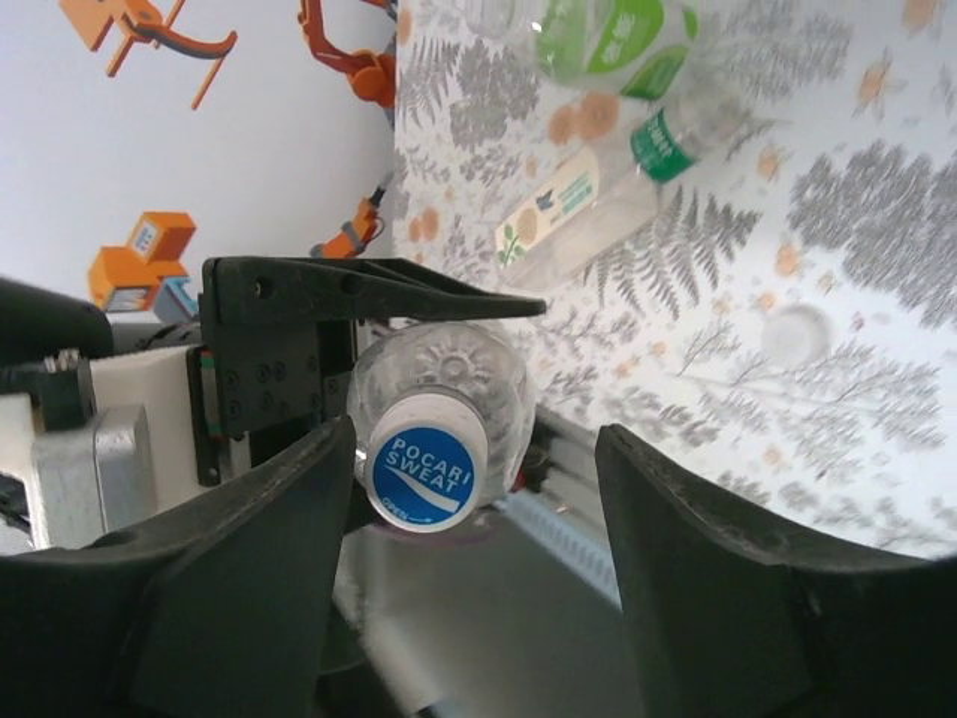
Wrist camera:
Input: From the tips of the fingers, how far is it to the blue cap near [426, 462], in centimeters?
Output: 1.7 cm
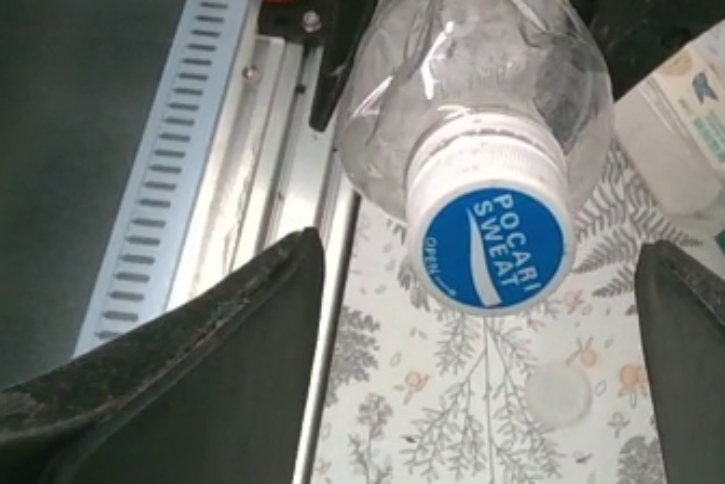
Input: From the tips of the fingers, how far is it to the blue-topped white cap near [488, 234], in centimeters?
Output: 0.7 cm
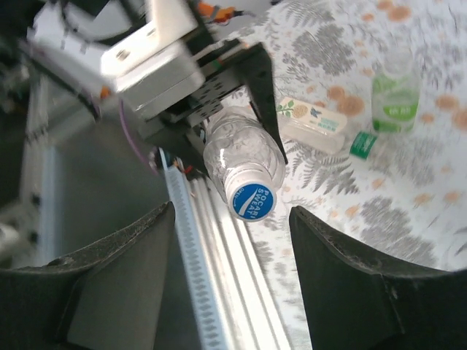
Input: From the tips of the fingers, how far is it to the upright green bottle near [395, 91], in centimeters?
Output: 32.4 cm
